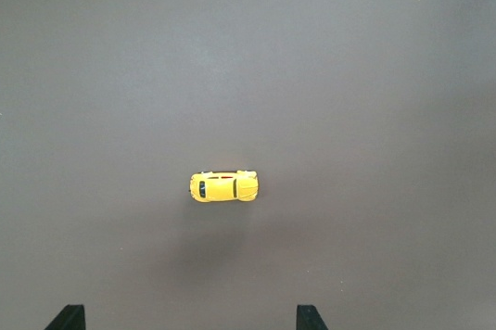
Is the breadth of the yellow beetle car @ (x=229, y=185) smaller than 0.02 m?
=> nope
